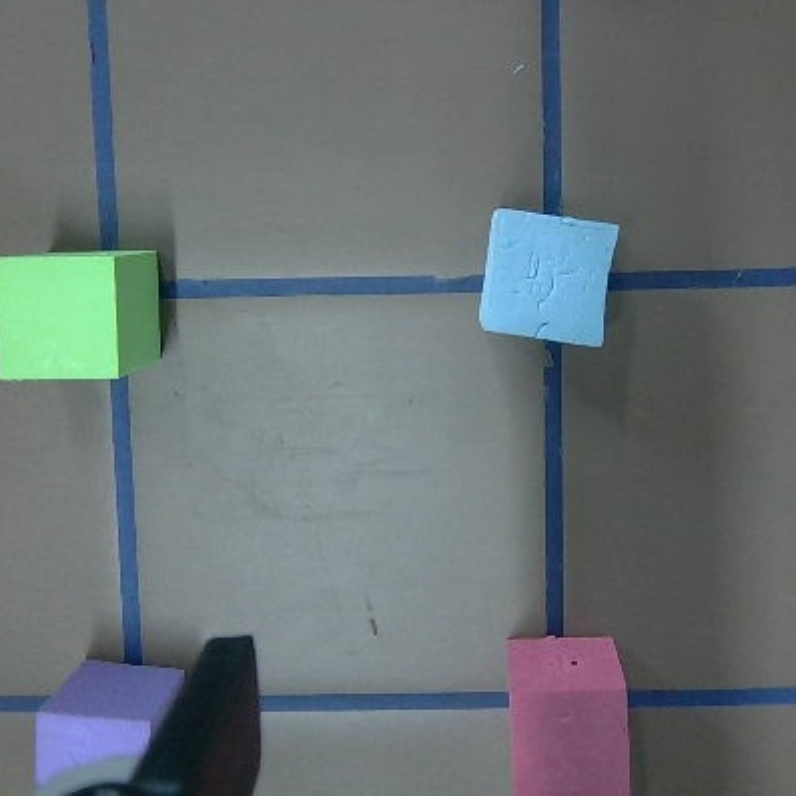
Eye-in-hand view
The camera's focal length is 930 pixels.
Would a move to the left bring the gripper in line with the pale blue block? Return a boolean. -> false
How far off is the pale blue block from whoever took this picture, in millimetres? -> 445 mm
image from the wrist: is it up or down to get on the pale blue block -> up
